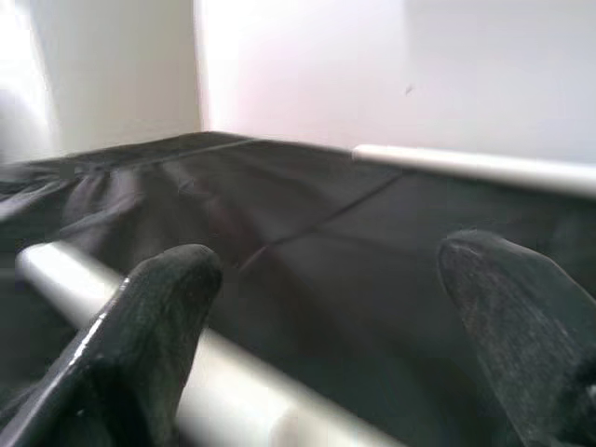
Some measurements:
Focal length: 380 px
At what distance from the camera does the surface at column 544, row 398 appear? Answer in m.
0.063
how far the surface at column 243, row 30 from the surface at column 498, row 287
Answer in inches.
33.6
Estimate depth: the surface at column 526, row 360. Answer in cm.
6.7
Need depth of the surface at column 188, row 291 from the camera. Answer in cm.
7.9
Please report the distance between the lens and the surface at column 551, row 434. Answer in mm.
63
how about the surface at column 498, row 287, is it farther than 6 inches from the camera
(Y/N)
N
